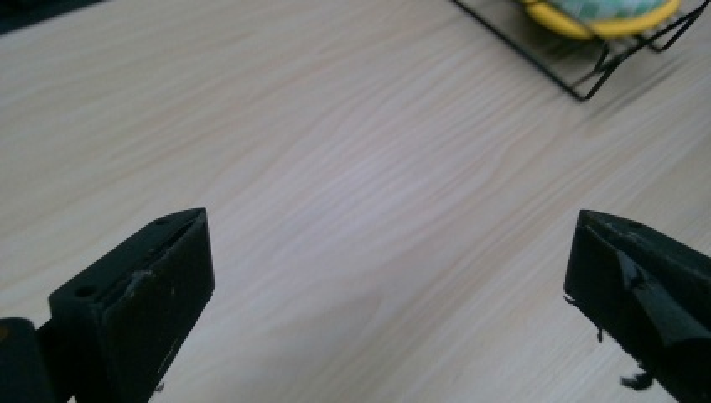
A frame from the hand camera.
Q1. what is distance of pixel (284, 106) to the camera
A1. around 278 mm

Q2. between pixel (559, 158) and pixel (594, 227) which is further from camera
A2. pixel (559, 158)

Q3. is the camera less than 100 mm away from pixel (56, 180)
True or false?
A3. false

Q4. Could you estimate how far pixel (74, 225) is from the camera?
A4. around 228 mm

Q5. Quick one: depth of pixel (624, 178)?
A5. around 256 mm

